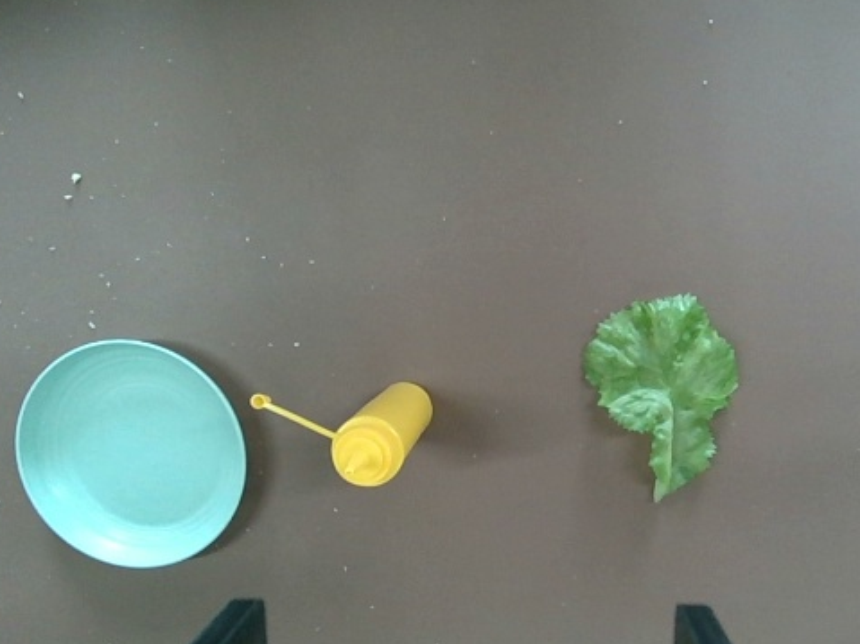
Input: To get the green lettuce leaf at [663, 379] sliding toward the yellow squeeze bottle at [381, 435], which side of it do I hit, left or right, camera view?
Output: Right
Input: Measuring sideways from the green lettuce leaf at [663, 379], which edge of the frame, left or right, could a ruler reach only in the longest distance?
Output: Left
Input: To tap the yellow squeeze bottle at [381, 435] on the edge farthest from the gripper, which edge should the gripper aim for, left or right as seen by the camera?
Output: Left
